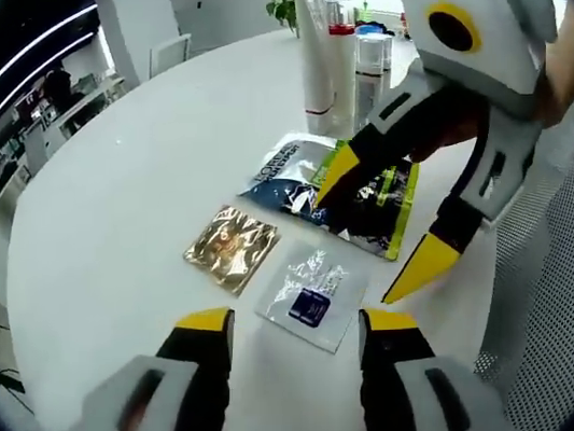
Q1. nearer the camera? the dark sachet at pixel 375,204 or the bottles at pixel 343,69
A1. the dark sachet

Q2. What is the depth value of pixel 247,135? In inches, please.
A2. 11.3 inches

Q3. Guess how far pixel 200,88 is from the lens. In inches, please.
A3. 18.2 inches

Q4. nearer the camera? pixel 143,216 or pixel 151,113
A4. pixel 143,216

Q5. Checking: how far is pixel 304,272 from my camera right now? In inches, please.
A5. 6.4 inches

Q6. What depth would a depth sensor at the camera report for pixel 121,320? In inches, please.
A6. 5.8 inches

